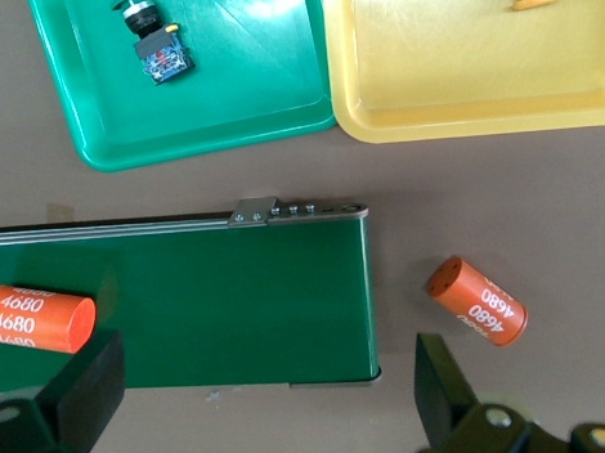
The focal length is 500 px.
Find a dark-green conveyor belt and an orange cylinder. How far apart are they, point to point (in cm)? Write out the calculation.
Dark-green conveyor belt: pixel (213, 291), depth ≈ 42.6 cm
Orange cylinder: pixel (35, 319), depth ≈ 41.9 cm
Offset across the image ≈ 15.2 cm
Depth offset = 42.6 - 41.9 = 0.7 cm
Straight-line distance = sqrt(offset across the image^2 + depth offset^2) = sqrt(15.2^2 + 0.7^2) = 15.2 cm
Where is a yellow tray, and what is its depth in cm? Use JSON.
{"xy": [431, 45], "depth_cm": 42.5}
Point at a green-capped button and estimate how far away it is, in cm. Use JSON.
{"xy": [153, 37], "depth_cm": 41.7}
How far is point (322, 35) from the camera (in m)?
0.418
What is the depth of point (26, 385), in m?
0.467
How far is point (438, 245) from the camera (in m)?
0.470
